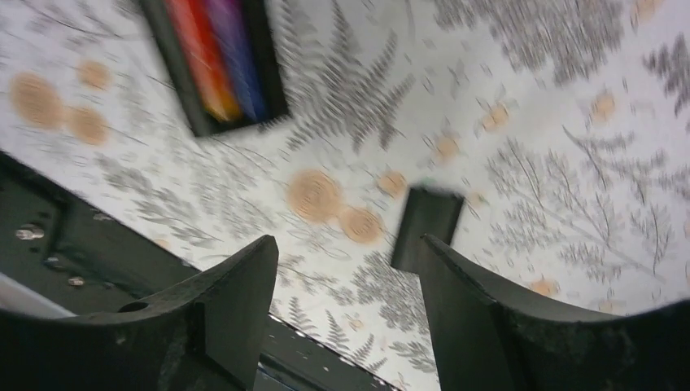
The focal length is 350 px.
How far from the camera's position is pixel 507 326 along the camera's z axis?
2.55 inches

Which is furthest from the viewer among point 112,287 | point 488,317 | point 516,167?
point 112,287

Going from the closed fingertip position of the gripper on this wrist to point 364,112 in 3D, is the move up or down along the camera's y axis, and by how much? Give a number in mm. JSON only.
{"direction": "up", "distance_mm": 75}

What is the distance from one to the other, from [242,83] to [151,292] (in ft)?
0.856

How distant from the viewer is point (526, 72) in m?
0.208

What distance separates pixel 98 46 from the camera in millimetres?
234

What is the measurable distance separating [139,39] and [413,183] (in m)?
0.206

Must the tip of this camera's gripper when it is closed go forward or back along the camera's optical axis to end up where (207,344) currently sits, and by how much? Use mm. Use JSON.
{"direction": "back", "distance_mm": 72}

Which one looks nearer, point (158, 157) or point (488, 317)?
point (488, 317)

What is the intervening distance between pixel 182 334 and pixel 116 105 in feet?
0.799

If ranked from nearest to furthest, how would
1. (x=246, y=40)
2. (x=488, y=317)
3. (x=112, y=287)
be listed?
(x=488, y=317) < (x=246, y=40) < (x=112, y=287)

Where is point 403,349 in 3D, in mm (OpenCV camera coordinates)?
(46, 127, 298)

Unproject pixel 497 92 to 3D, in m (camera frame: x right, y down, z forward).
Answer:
(0.091, -0.065, 0.214)

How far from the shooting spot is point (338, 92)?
0.742 ft

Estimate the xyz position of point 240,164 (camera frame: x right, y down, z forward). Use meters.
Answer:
(-0.078, -0.025, 0.253)

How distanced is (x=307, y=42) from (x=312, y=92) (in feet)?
0.098

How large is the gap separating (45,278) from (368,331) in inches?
11.49

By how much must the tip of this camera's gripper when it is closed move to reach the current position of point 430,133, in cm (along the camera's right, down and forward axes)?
(5.4, -6.1, 7.9)

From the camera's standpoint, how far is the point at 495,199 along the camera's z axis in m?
0.239

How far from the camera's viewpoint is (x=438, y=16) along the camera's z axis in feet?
0.667

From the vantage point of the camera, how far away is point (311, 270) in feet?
0.917

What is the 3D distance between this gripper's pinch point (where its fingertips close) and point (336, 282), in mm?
140

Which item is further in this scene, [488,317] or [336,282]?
[336,282]

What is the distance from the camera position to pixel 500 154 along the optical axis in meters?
0.228

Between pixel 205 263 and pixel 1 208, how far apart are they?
0.173m

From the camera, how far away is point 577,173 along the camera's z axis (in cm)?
22.6

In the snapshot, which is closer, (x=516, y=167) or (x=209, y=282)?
(x=209, y=282)
